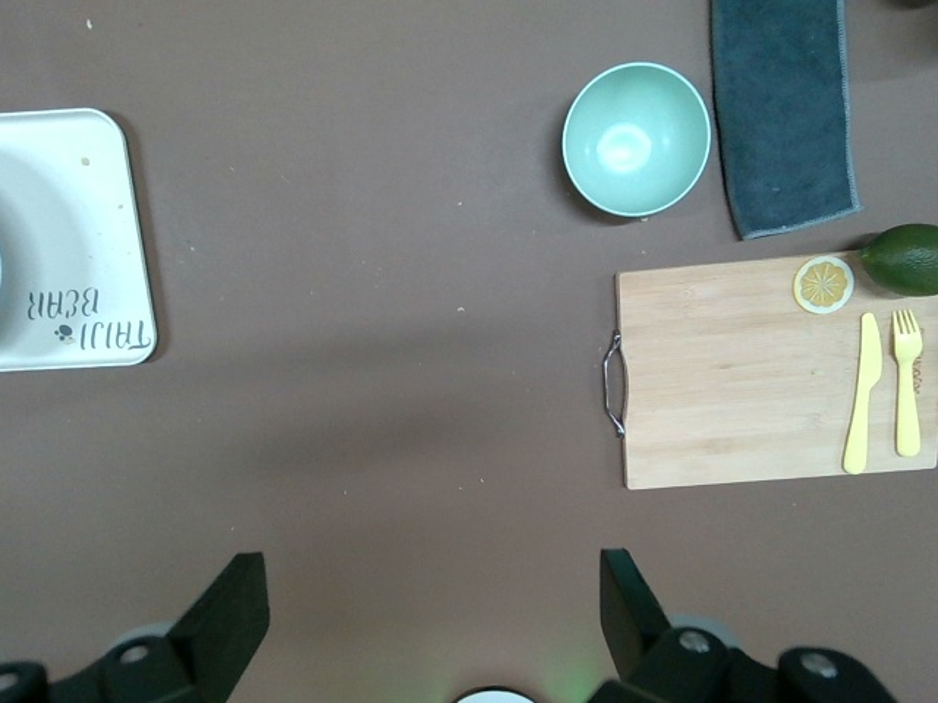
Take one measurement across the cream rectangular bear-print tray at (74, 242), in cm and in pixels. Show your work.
Real size ≈ 27.2 cm
Opposite edges: (79, 109), (79, 368)
Size in pixels = 368 − 109 = 259 px
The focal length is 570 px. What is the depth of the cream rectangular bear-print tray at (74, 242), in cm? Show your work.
Depth = focal length × real size ÷ size in pixels = 570 × 27.2 ÷ 259 = 59.9 cm
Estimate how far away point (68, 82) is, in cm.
56.9
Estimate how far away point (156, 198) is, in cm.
58.8
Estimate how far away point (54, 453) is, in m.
0.646
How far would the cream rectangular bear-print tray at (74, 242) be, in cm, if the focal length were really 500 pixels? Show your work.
Depth = focal length × real size ÷ size in pixels = 500 × 27.2 ÷ 259 = 52.5 cm
